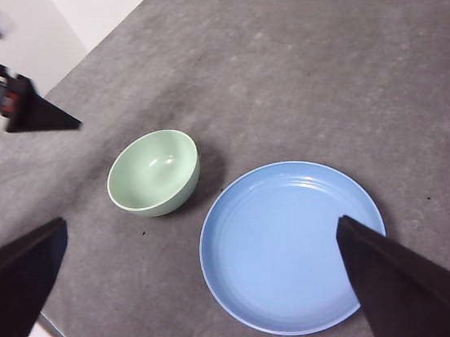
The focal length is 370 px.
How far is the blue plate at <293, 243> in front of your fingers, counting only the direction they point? 0.240 m.
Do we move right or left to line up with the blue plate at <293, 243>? Right.
